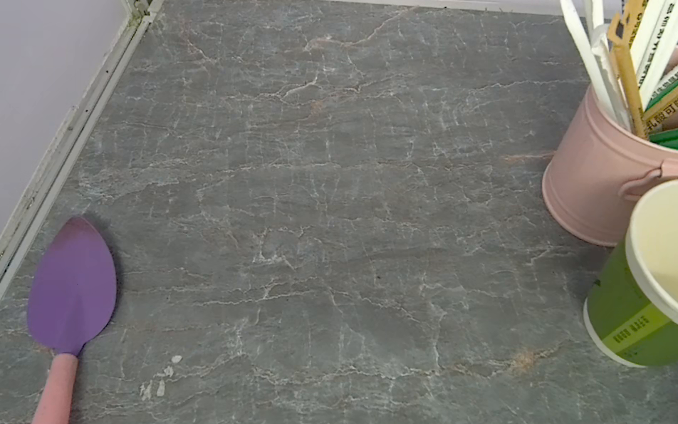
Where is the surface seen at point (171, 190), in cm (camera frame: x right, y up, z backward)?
(-15.6, 1.9, -44.1)

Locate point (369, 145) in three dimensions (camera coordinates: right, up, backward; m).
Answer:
(0.028, 0.060, -0.455)

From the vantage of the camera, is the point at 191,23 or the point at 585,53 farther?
the point at 191,23

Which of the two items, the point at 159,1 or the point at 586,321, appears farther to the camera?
the point at 159,1

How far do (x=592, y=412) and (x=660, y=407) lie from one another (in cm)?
4.5

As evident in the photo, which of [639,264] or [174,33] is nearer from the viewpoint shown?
[639,264]

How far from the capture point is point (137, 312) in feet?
1.26

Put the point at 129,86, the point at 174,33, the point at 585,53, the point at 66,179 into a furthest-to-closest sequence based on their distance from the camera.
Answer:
1. the point at 174,33
2. the point at 129,86
3. the point at 66,179
4. the point at 585,53

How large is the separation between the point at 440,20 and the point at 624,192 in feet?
0.95

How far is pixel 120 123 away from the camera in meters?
0.48

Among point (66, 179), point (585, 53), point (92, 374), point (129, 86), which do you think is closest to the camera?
point (585, 53)

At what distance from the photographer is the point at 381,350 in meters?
0.36

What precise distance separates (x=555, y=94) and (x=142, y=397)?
1.455 feet

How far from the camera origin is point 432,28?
20.80 inches

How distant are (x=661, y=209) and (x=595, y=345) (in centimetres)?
10.8

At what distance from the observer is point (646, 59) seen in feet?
1.08

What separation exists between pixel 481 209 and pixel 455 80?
14.4 centimetres

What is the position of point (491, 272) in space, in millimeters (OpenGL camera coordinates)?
(120, -44, -387)

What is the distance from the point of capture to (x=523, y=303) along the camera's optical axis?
14.72 inches

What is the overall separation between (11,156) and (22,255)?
0.12 metres

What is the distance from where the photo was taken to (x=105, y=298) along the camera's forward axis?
15.06 inches

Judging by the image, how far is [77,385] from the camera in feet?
1.18

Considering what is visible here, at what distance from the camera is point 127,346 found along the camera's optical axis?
1.219 ft
